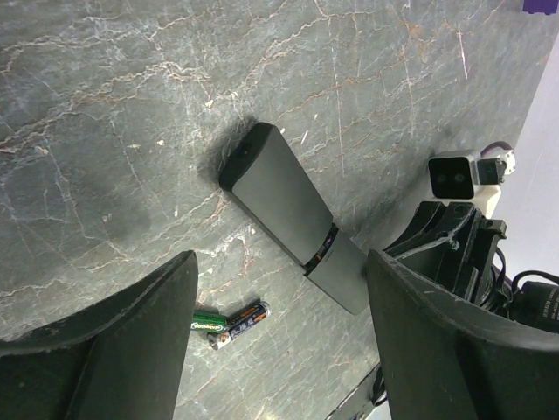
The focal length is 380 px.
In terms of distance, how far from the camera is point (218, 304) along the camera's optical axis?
0.209 metres

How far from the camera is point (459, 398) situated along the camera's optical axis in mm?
69

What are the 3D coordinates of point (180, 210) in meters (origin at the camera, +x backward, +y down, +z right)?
(-0.165, 0.000, -0.043)

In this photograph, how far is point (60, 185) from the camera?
12.5 centimetres

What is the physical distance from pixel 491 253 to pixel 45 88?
0.315 m

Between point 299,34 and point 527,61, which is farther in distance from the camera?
point 527,61

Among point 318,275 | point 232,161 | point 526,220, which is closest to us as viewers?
point 232,161

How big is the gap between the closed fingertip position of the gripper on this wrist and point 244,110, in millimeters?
69

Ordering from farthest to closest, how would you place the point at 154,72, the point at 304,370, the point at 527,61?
the point at 527,61 → the point at 304,370 → the point at 154,72

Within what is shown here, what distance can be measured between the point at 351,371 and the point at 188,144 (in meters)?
0.371

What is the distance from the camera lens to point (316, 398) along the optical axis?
15.02 inches

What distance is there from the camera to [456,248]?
29.9cm

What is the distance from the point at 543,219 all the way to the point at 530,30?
1.203 feet

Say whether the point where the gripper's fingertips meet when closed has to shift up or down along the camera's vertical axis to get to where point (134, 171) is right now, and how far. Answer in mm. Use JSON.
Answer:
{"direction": "up", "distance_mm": 33}

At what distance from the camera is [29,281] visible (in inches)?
5.10

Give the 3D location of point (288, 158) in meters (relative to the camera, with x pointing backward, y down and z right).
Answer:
(-0.185, -0.025, 0.005)

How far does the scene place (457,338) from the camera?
70 mm

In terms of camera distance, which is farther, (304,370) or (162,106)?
(304,370)

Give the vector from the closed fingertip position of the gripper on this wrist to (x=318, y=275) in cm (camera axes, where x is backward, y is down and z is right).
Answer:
(-9.7, 2.3, 2.5)

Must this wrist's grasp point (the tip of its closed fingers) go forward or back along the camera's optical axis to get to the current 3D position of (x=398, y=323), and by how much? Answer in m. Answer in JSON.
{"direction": "back", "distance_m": 0.045}

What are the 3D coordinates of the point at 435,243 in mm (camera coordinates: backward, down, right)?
(-286, 26, 119)

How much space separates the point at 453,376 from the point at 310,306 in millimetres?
225

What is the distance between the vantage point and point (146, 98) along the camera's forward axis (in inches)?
5.32

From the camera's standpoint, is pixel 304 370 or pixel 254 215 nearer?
pixel 254 215

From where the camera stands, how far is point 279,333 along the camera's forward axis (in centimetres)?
27.2

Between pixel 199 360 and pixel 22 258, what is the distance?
0.121 m

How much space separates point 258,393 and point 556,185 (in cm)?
63.8
